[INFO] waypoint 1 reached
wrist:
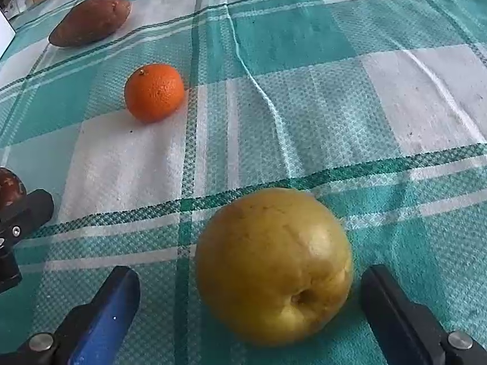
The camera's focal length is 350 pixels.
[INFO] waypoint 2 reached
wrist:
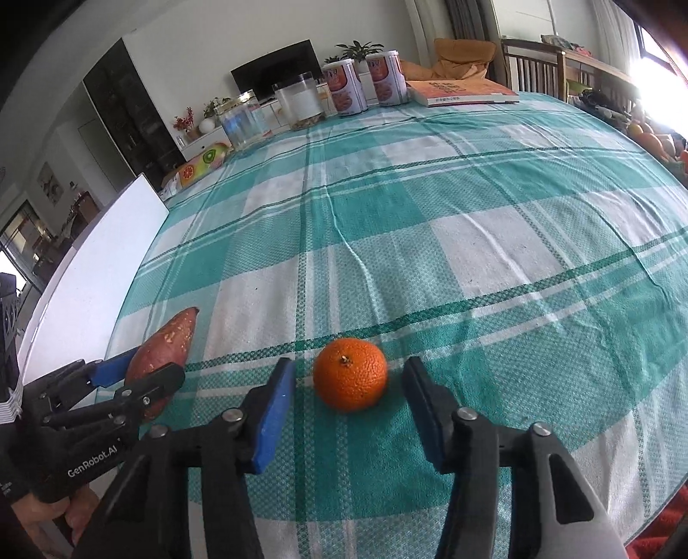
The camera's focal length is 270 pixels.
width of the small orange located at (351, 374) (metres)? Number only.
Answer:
0.033
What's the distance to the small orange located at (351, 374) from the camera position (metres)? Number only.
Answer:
0.107
